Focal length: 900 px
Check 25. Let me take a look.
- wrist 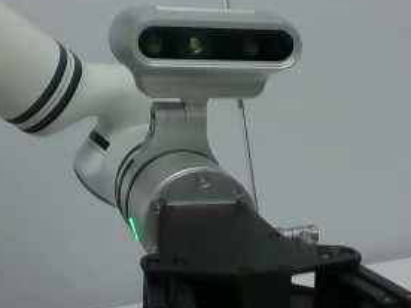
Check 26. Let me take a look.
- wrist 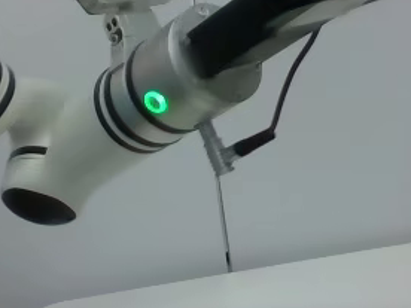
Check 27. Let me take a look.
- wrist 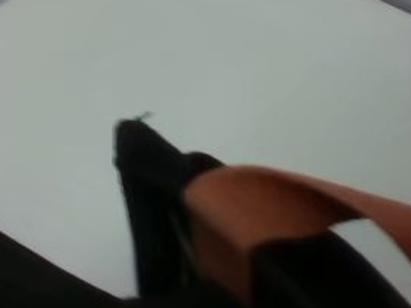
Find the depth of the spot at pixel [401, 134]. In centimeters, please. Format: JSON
{"estimate_cm": 49.3}
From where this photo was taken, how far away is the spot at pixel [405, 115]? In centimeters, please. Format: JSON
{"estimate_cm": 50.3}
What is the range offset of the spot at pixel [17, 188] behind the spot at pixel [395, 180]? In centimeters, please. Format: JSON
{"estimate_cm": 8.3}
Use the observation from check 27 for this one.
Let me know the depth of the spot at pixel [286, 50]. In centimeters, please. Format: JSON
{"estimate_cm": 57.0}
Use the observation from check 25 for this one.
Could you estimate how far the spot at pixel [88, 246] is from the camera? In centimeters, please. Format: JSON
{"estimate_cm": 87.7}
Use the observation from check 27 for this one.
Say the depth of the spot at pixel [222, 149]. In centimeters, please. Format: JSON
{"estimate_cm": 52.6}
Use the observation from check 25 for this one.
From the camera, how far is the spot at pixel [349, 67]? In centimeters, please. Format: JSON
{"estimate_cm": 87.0}
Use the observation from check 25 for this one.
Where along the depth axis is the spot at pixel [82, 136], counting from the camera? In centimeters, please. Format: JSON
{"estimate_cm": 86.3}
